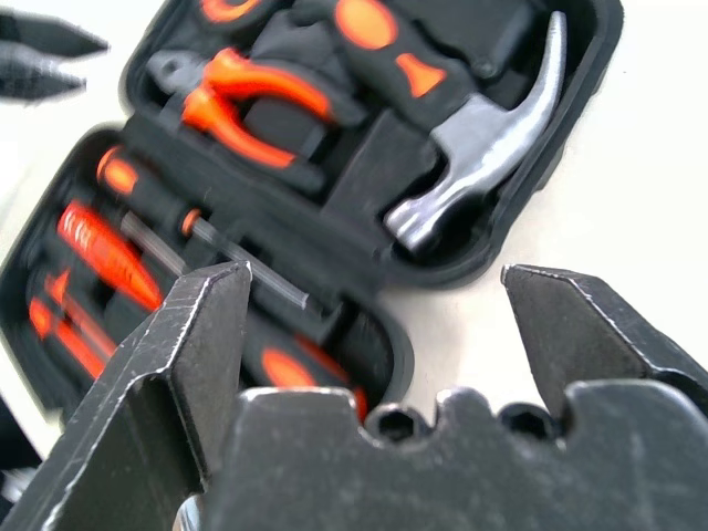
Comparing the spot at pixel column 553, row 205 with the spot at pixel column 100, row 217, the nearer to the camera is the spot at pixel column 553, row 205.
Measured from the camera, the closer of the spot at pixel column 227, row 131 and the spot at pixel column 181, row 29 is the spot at pixel column 227, row 131.
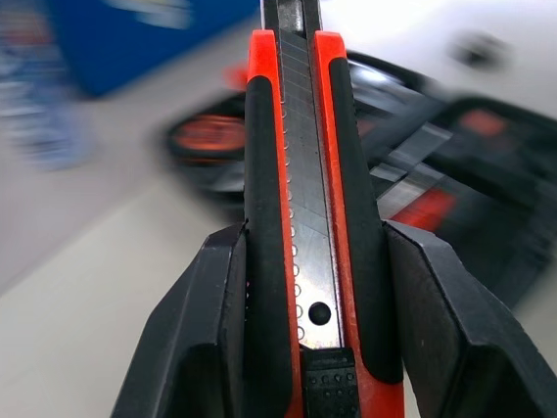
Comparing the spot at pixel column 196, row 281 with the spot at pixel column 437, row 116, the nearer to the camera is the spot at pixel column 196, row 281.
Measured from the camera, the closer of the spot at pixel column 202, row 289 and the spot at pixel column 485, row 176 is the spot at pixel column 202, row 289.
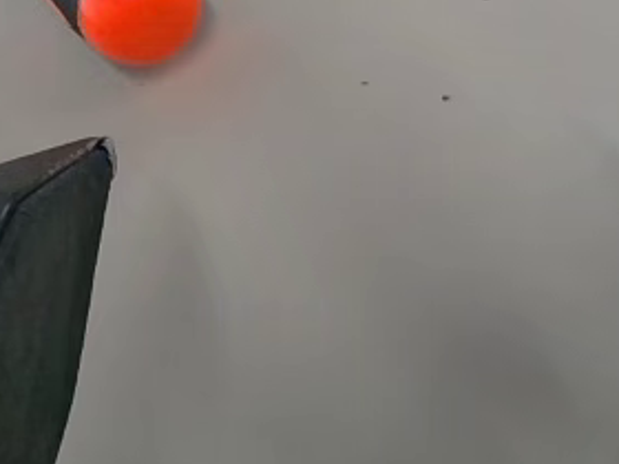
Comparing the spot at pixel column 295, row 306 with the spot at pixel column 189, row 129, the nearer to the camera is the spot at pixel column 295, row 306.
